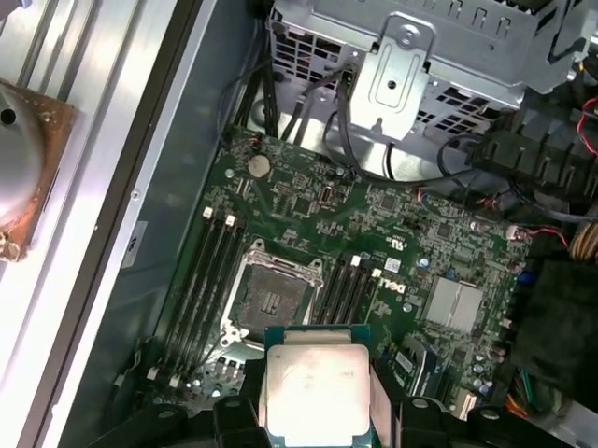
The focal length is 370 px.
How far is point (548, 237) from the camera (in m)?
0.328
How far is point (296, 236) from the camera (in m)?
0.340
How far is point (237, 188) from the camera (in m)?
0.338
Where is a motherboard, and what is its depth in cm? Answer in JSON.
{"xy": [300, 242], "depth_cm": 34.0}
